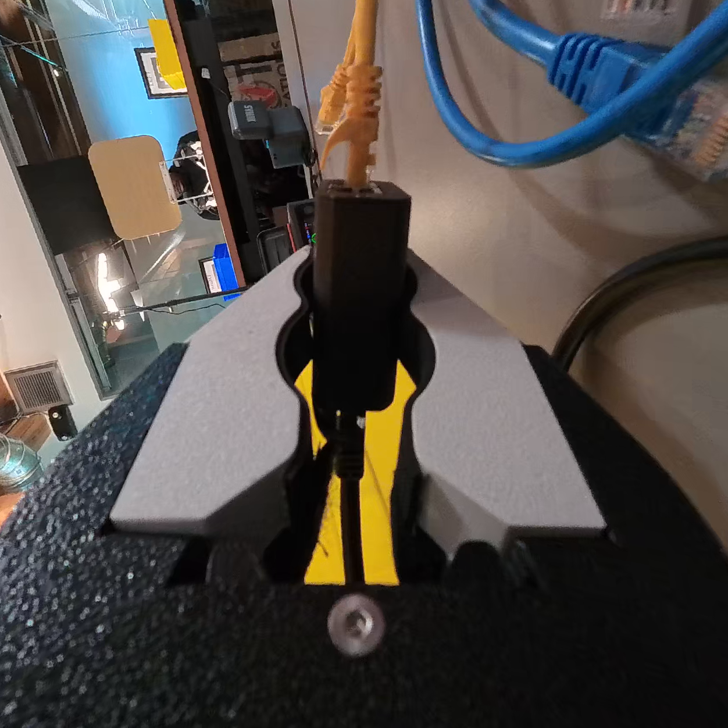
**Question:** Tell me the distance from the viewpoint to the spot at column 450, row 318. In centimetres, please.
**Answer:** 10.2 cm

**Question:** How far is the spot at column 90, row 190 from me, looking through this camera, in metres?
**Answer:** 1.508 m

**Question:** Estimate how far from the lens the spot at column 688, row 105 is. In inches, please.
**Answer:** 2.9 in

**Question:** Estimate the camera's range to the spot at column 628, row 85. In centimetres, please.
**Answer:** 7.7 cm

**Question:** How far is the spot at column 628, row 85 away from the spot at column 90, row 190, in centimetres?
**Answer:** 182.5 cm

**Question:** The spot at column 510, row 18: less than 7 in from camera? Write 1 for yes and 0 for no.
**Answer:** 1

